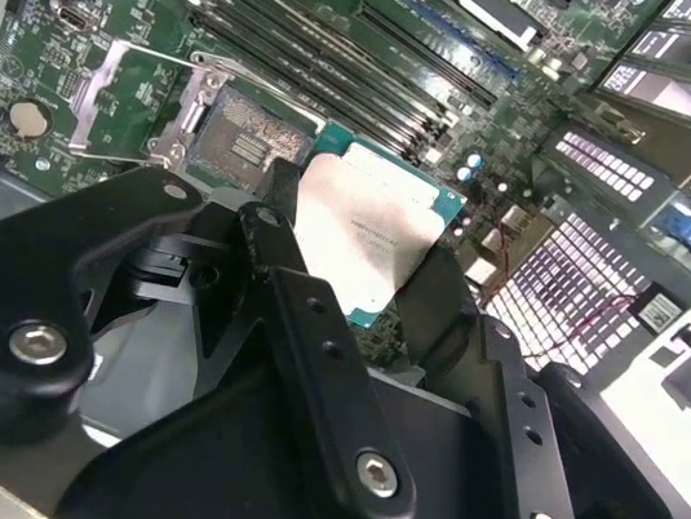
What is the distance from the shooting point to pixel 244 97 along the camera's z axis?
28.0cm

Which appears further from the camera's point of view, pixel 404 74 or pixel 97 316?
pixel 404 74

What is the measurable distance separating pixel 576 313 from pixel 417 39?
0.16 m

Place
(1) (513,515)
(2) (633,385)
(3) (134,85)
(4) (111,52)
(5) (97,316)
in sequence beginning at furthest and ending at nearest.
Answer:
(3) (134,85), (4) (111,52), (2) (633,385), (5) (97,316), (1) (513,515)

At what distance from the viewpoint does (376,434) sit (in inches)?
2.67

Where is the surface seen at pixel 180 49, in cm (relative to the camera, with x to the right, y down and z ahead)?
(-9.0, -11.4, 27.0)

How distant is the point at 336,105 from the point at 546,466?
23.9cm

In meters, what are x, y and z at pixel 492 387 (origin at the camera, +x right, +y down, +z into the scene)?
(0.027, 0.024, 0.097)

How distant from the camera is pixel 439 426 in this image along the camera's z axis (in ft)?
0.29

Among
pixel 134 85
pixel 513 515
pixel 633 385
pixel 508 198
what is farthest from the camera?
pixel 508 198

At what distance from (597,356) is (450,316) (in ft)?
0.40

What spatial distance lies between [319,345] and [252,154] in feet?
0.77

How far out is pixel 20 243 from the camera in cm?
7.1

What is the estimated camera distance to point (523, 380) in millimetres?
102

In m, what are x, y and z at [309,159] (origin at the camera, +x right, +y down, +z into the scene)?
(-0.010, -0.027, 0.135)

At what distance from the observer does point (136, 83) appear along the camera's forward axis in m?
0.28

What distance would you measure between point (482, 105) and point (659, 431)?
0.34 m

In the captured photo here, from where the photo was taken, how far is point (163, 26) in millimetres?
264

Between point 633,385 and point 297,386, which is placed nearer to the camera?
point 297,386

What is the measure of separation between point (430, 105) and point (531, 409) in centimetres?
22.6

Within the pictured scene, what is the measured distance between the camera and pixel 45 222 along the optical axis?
3.05 inches

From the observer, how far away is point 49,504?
5.3cm

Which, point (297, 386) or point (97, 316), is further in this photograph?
point (97, 316)
